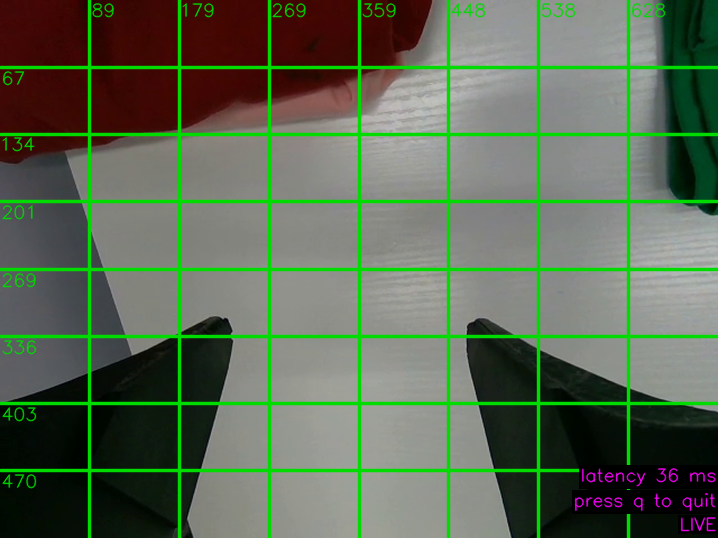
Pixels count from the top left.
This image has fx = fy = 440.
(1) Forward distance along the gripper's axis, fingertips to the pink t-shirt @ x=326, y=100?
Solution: 4.0 inches
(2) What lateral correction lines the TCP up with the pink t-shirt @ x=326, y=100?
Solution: left by 0.4 inches
